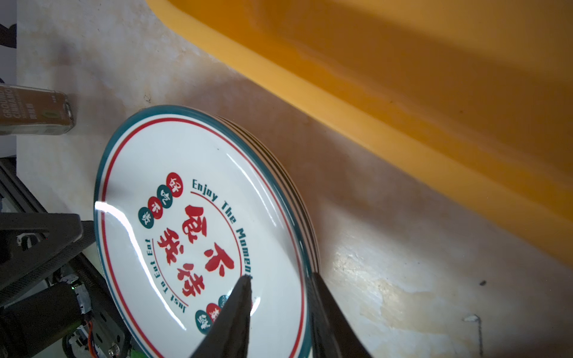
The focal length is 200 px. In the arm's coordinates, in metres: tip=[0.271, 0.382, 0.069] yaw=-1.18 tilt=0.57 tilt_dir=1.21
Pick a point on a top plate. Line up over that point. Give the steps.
Top plate: at (186, 186)
Spot straight below the gripper: (290, 266)
Gap right in the image ≈ -0.085 m
Gap up in the image ≈ 0.036 m
Image right, in the arm's axes = (cos(yaw), sin(yaw)) = (cos(-1.18), sin(-1.18)) = (0.381, -0.925)
Image up, in the arm's axes = (-sin(yaw), cos(yaw)) = (0.925, 0.381)
Move = gap right × image right + gap up × image up = -0.085 × (0.381, -0.925) + 0.036 × (0.925, 0.381) = (0.001, 0.092) m
New position = tip + move = (0.271, 0.382) + (0.001, 0.092) = (0.272, 0.474) m
Length of the move = √(0.001² + 0.092²) = 0.092 m
Lined up to begin with (within 0.02 m)? 0.092 ≥ 0.02, so no
